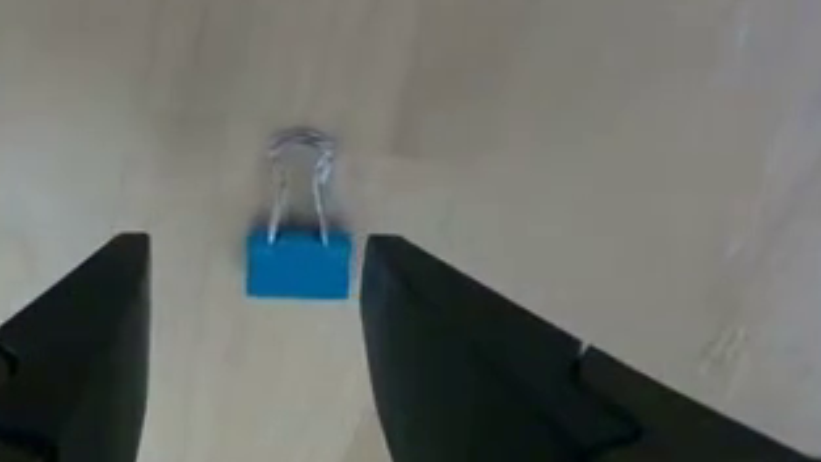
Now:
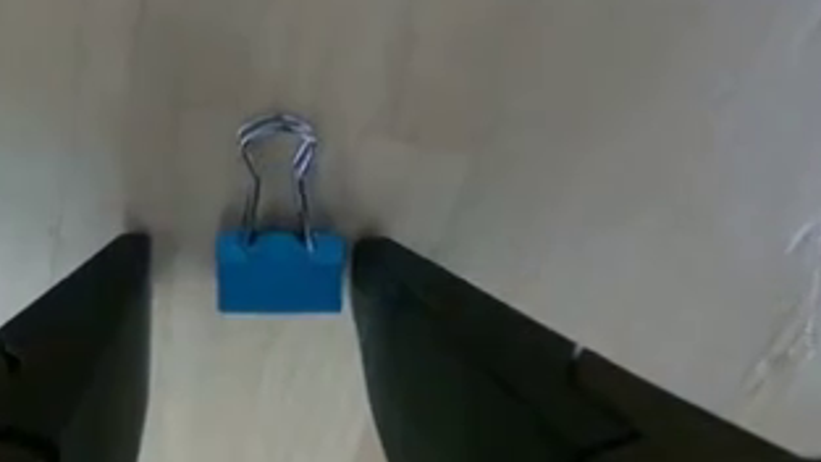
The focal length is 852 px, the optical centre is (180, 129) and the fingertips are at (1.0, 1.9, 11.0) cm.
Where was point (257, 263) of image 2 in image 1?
[281, 254]
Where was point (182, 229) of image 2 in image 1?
[215, 226]
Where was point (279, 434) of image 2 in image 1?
[291, 412]
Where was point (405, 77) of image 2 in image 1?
[409, 95]
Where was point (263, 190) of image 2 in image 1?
[288, 193]
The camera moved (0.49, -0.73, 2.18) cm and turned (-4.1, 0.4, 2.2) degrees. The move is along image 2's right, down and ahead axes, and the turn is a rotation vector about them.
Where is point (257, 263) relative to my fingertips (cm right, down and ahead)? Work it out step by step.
Match in image 1: (281, 254)
Lens distortion: small
With the camera's turn undone = (281, 254) rotated by (4.1, -0.4, -2.2) degrees = (278, 188)
Shift in y = 188 - 263 = -75 px
Pixels from centre = 188 - 129 = 59 px
Depth = (focal length · move down - pixels from centre · move ahead) / shift = (852 · (-0.73) - 59 · 2.18) / (-75) = (-621.96 - 128.62) / (-75) = -750.58 / (-75) = 10.0 cm
Right of the camera = (x - centre x) · depth / focal length = (257 - 180) · 10.0 / 852 = 0.9 cm
Down from the camera = (y - centre y) · depth / focal length = (263 - 129) · 10.0 / 852 = 1.6 cm
From the fingertips = (right, down, depth) - fingertips = (0.9, 1.6, 10.0) - (1.0, 1.9, 11.0) = (-0.1, -0.3, -1.0) cm
Between the fingers? yes
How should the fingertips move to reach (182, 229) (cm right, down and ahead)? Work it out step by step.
Match in image 1: (215, 226)
Lens distortion: small
With the camera's turn undone = (215, 226) rotated by (4.1, -0.4, -2.2) degrees = (211, 163)
Shift in y = 163 - 229 = -66 px
Pixels from centre = 163 - 129 = 34 px
Depth = (focal length · move down - pixels from centre · move ahead) / shift = (852 · (-0.73) - 34 · 2.18) / (-66) = (-621.96 - 74.12) / (-66) = -696.08 / (-66) = 10.5 cm
Right of the camera = (x - centre x) · depth / focal length = (182 - 180) · 10.5 / 852 = 0.0 cm
Down from the camera = (y - centre y) · depth / focal length = (229 - 129) · 10.5 / 852 = 1.2 cm
From the fingertips = (right, down, depth) - fingertips = (0.0, 1.2, 10.5) - (1.0, 1.9, 11.0) = (-1.0, -0.7, -0.5) cm
Between the fingers? yes
